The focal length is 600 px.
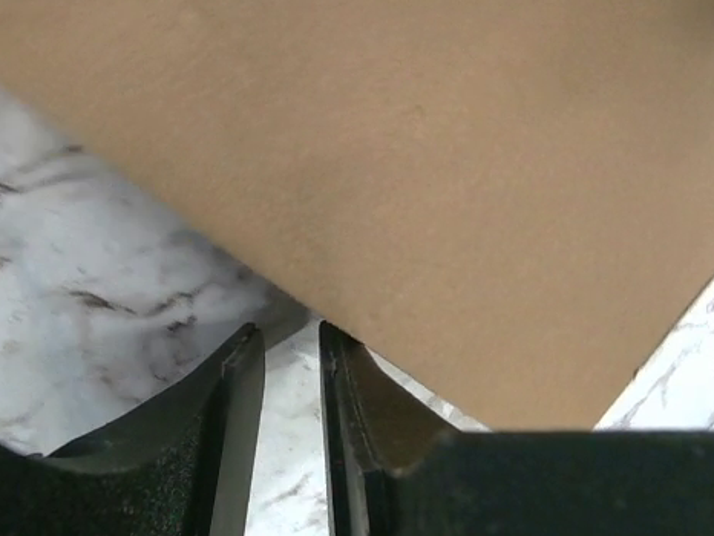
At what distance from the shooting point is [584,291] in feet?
0.551

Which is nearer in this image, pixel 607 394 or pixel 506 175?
pixel 506 175

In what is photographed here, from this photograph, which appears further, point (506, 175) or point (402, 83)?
point (506, 175)

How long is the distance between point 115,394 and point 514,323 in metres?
0.100

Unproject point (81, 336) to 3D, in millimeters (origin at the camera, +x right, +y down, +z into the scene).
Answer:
(-59, 15, 126)

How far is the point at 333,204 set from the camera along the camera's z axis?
0.122m

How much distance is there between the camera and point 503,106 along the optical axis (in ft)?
0.429

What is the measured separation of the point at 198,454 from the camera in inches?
3.03

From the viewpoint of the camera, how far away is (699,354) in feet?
1.005

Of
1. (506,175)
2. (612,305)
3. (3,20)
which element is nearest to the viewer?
(3,20)

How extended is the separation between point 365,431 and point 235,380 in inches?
1.33

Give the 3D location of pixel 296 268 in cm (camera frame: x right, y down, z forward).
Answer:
(-1.3, 0.0, 12.4)

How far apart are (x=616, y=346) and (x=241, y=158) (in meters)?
0.132

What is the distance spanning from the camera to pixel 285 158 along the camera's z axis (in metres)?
0.114

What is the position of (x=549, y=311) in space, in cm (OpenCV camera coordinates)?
(5.1, 1.2, 16.3)

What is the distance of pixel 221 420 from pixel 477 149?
0.079 meters

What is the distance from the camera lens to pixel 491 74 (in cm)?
12.6

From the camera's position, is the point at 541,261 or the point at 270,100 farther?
the point at 541,261

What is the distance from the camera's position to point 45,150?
0.108m

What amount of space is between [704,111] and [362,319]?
0.358 feet

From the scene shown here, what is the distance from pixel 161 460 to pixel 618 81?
0.132 metres

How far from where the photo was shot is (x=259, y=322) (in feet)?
0.494

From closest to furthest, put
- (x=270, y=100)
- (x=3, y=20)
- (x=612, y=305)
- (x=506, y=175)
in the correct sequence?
(x=3, y=20), (x=270, y=100), (x=506, y=175), (x=612, y=305)
